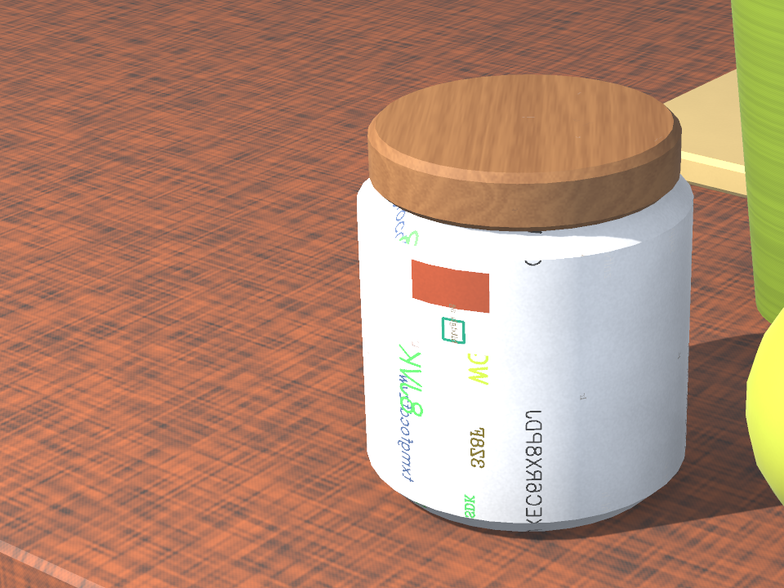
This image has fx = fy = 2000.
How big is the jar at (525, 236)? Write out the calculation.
Physical size ≈ 12.2 cm
Opposite edges: (525, 74), (525, 531)
Size in the image = 531 − 74 = 457 px
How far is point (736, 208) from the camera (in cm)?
70.6
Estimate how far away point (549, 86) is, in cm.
52.7
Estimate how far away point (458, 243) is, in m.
0.477
